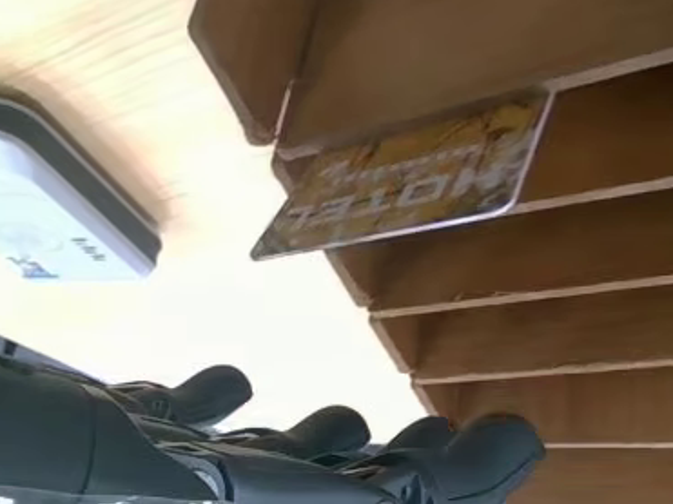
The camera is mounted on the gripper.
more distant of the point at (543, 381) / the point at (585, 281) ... the point at (543, 381)
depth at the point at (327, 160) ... 16.3 cm
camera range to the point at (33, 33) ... 26.8 cm
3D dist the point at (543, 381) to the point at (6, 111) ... 21.9 cm
